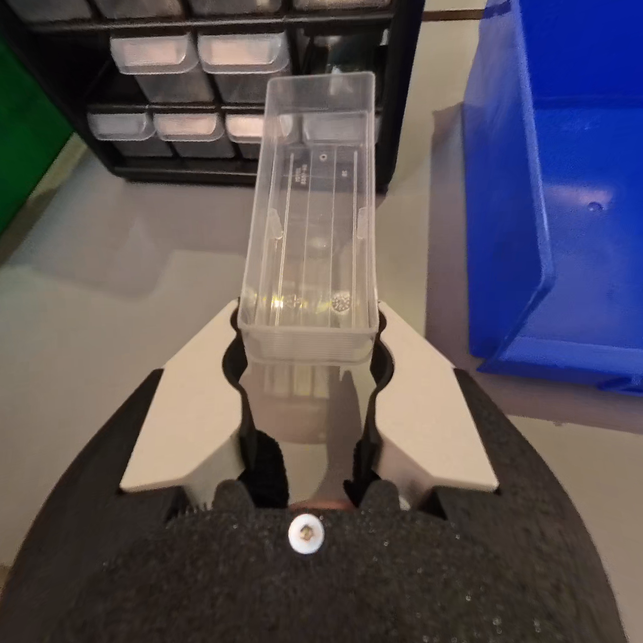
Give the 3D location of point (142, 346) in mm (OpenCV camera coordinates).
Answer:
(-138, 20, 221)

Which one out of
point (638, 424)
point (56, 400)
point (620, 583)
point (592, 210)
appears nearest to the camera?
point (620, 583)

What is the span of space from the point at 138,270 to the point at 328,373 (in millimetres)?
186

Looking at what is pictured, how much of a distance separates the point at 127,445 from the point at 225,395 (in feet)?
0.082

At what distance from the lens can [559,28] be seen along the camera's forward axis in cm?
24.9

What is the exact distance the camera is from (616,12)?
23.8 cm

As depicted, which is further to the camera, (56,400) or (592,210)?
(592,210)

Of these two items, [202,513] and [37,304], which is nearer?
[202,513]

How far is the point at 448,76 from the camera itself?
1.045 feet

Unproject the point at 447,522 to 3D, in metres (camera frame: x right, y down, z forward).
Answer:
(0.022, 0.035, 0.051)

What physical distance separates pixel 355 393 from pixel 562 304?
15.8 centimetres

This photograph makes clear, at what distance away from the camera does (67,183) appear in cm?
29.7

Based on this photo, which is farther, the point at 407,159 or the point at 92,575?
the point at 407,159

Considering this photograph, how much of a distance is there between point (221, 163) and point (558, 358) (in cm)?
28.6

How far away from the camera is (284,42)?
179 mm

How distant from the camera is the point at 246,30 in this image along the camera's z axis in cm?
17.8

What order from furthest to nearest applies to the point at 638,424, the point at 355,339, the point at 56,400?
the point at 56,400
the point at 638,424
the point at 355,339

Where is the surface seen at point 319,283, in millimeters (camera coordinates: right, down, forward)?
(-1, -18, 144)

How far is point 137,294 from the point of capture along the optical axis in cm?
23.9

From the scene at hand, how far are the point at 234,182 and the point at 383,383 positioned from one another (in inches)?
9.88

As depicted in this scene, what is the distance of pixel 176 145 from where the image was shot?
0.257m

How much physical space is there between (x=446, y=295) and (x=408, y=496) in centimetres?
18.1

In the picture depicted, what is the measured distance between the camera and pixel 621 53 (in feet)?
0.835
